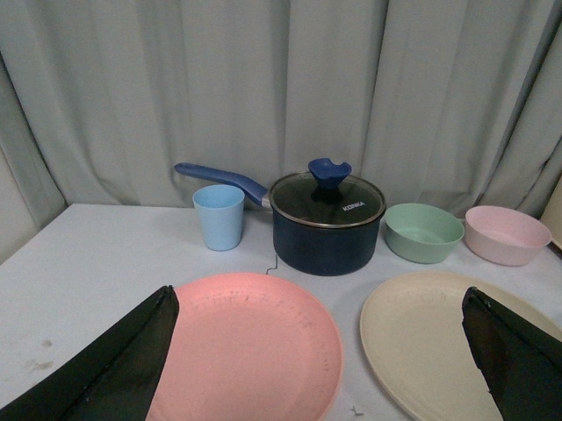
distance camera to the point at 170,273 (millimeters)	509
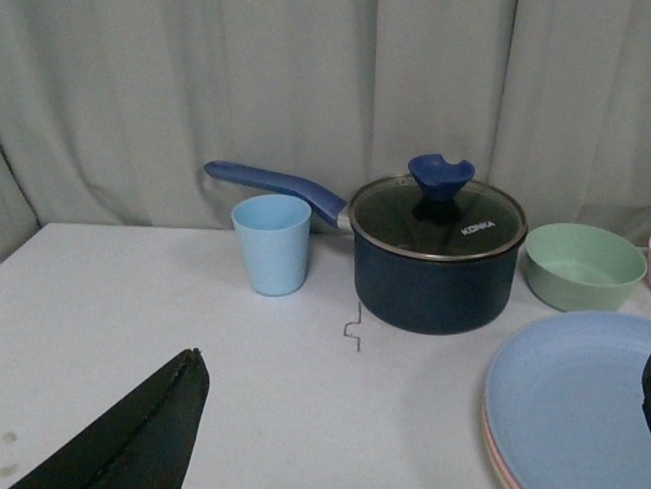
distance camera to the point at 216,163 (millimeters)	595
